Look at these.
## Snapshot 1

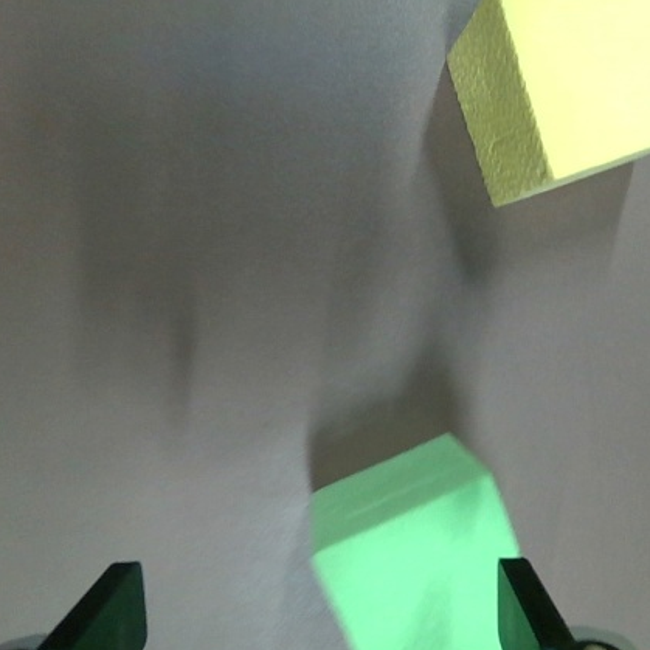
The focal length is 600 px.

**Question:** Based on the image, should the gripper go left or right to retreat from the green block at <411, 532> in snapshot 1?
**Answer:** left

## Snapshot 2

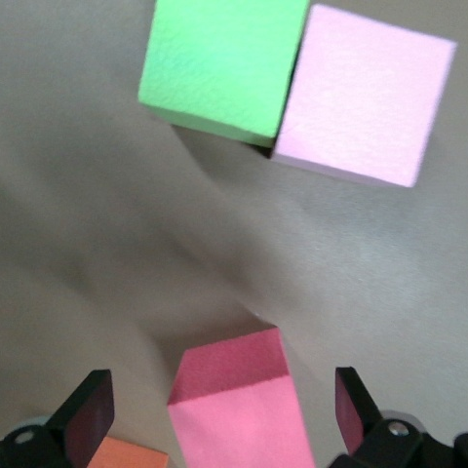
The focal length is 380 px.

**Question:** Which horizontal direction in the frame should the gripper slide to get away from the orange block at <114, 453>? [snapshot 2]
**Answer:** right

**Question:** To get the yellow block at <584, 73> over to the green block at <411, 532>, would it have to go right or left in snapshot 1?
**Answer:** left

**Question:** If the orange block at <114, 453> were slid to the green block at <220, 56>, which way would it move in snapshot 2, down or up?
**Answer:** up

